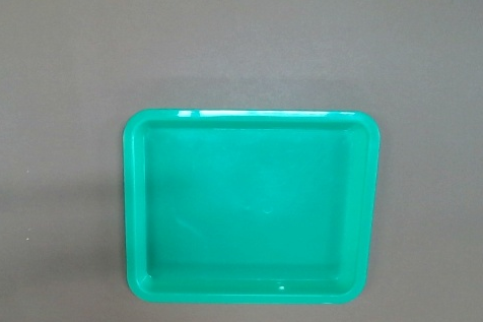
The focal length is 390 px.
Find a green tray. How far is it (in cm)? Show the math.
Location: (249, 204)
Edges: (126, 205), (373, 208)
Size in pixels = √((373 - 126)² + (208 - 205)²) = 247 px
True size ≈ 32.8 cm
Depth = focal length · true size / size in pixels = 390 · 32.8 / 247 = 51.8 cm
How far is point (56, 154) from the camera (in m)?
0.539
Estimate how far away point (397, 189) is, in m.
0.538
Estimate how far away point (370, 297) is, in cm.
57.2
